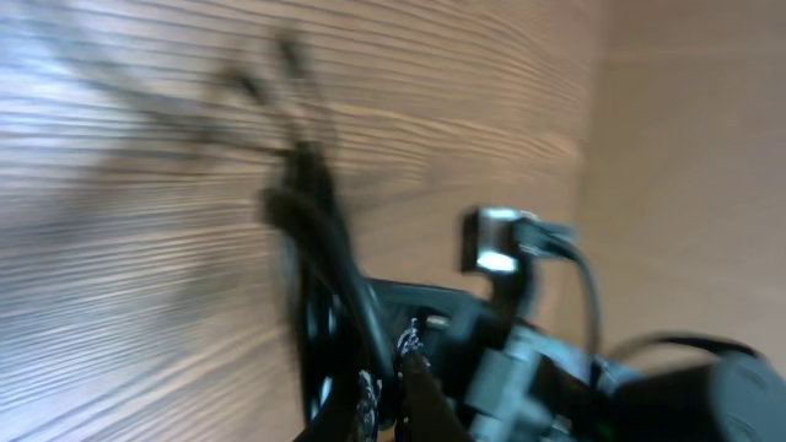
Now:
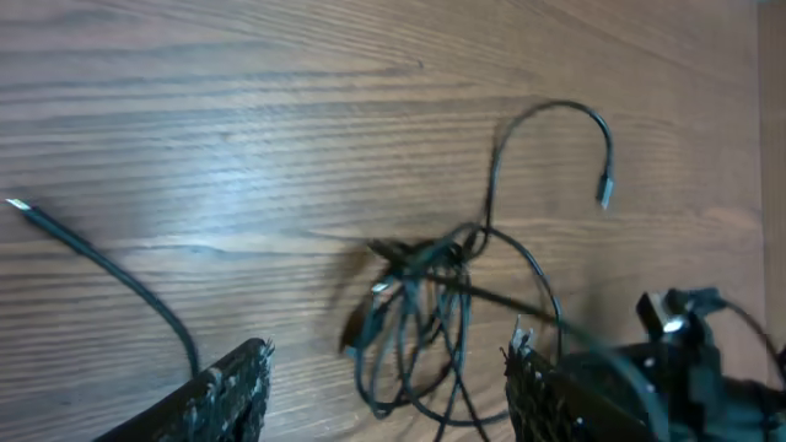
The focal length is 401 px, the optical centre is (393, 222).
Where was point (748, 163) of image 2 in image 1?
[582, 96]
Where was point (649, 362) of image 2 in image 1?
moved
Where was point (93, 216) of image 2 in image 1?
out of view
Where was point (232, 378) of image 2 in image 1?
on the gripper
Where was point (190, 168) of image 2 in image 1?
out of view
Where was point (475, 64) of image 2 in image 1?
out of view
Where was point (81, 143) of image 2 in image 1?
out of view
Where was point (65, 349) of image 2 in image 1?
out of view
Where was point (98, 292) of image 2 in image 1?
out of view
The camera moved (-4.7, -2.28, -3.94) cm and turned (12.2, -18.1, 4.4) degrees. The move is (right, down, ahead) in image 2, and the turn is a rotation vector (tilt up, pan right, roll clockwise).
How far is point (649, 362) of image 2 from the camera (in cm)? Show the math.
In image 1: it moved, so can't triangulate
Depth by eye ~ 31.8 cm
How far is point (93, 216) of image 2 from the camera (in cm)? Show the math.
In image 1: out of view, so can't triangulate
Depth by eye ~ 20.3 cm
